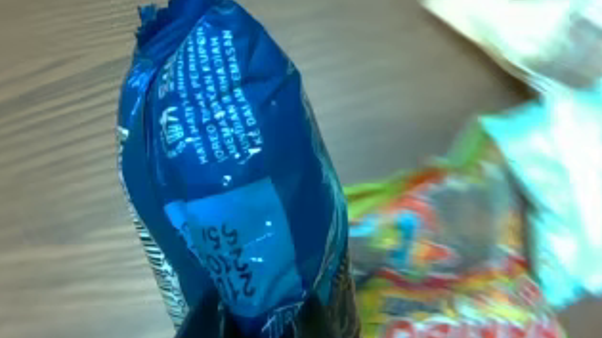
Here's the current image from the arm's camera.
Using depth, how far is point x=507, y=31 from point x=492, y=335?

7 inches

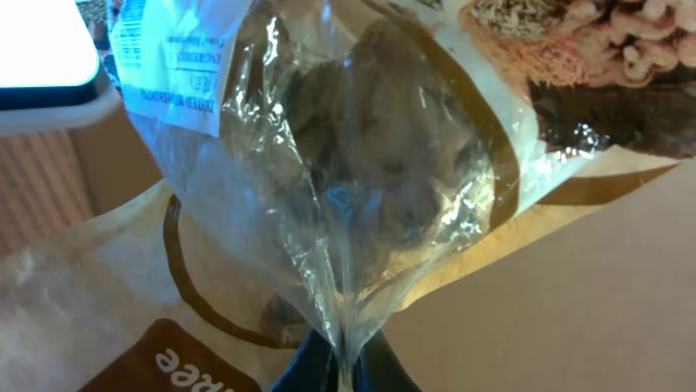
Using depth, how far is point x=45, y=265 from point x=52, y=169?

2 inches

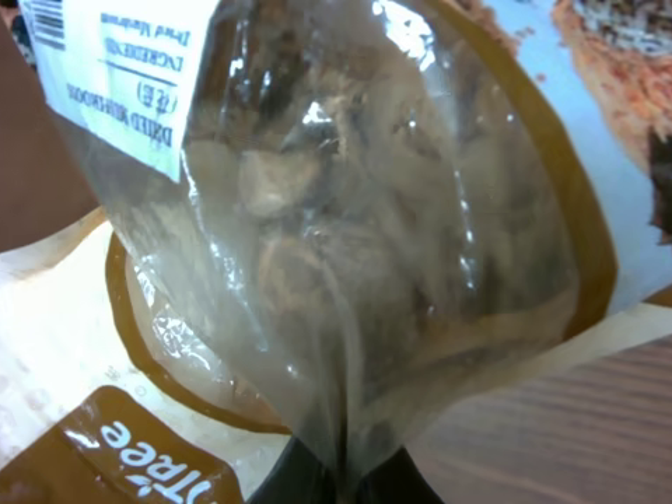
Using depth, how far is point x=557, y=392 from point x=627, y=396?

2 inches

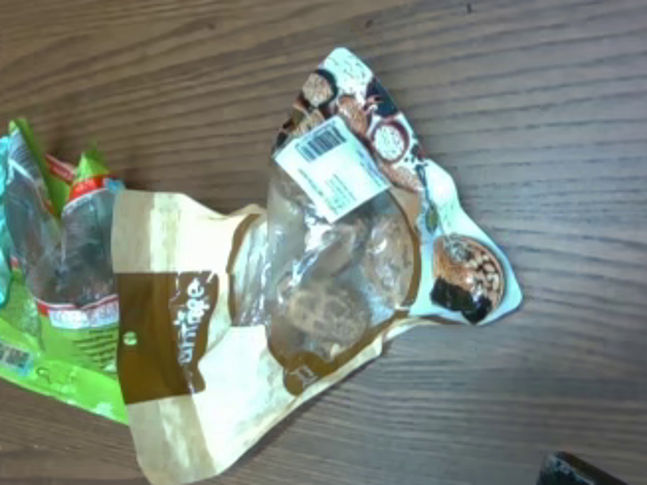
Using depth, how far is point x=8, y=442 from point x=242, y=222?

10 inches

